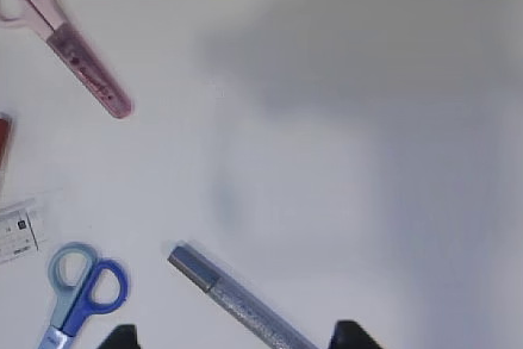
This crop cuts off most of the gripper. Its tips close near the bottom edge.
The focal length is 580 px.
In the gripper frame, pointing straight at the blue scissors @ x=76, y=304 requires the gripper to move down.
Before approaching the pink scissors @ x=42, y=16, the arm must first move 11.4 cm left and 3.5 cm up.
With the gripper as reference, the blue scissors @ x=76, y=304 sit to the left.
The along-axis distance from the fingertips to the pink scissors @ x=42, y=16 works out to 29.7 cm.
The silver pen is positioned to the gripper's right.
